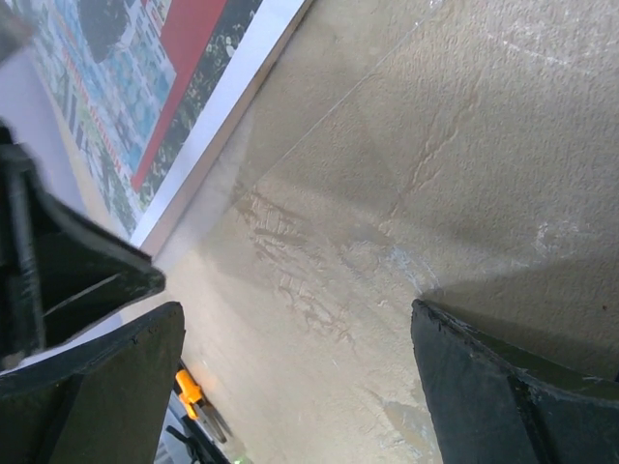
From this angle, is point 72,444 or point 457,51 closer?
point 72,444

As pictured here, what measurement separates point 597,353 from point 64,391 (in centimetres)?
12.5

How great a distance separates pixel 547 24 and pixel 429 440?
6.19 inches

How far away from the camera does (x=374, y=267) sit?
0.16 metres

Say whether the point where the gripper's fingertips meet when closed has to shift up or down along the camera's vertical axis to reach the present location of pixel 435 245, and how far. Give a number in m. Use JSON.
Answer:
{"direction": "up", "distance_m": 0.024}

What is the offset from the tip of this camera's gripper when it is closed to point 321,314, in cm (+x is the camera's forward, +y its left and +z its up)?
(5.6, -1.1, -1.2)

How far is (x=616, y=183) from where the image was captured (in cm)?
9.4

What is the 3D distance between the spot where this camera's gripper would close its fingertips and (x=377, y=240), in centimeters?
4.0

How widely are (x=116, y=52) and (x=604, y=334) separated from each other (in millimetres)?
291

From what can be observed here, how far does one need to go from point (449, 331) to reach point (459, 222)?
0.04 m

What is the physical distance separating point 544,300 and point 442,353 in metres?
0.03

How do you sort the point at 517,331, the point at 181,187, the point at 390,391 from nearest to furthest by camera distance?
the point at 517,331
the point at 390,391
the point at 181,187

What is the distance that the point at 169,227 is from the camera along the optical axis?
0.31 meters

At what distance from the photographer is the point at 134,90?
26.3 cm

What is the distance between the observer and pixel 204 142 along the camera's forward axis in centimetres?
21.9

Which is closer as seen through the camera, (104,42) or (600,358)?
(600,358)

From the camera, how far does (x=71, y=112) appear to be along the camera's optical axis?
397mm

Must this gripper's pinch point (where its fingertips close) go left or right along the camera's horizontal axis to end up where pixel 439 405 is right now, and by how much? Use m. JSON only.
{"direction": "right", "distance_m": 0.041}

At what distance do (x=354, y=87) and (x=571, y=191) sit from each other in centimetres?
7.2

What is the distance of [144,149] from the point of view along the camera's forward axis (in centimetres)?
28.6

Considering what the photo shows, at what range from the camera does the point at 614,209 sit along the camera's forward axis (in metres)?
0.10

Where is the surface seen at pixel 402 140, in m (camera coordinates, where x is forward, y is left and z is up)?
(0.133, -0.029, 0.029)

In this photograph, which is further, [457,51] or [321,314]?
[321,314]

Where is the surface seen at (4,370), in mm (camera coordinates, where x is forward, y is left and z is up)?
(182, 136, -62)

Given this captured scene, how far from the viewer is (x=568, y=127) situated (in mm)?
97

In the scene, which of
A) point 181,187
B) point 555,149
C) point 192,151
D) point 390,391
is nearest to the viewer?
point 555,149

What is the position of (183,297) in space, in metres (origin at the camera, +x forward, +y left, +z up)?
(0.354, 0.108, -0.056)
